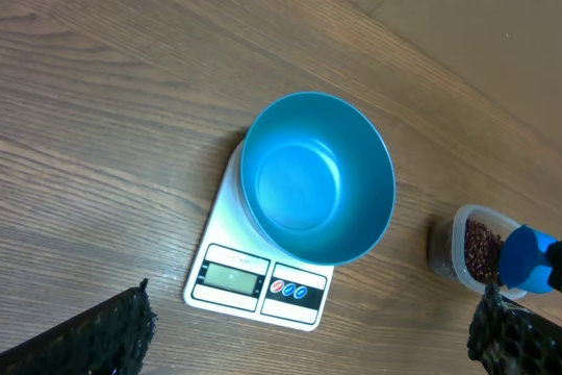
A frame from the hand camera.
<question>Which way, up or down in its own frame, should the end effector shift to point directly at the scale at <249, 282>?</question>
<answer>Down</answer>
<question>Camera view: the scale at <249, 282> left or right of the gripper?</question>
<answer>Left</answer>
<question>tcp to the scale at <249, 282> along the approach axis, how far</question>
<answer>19.8 cm</answer>
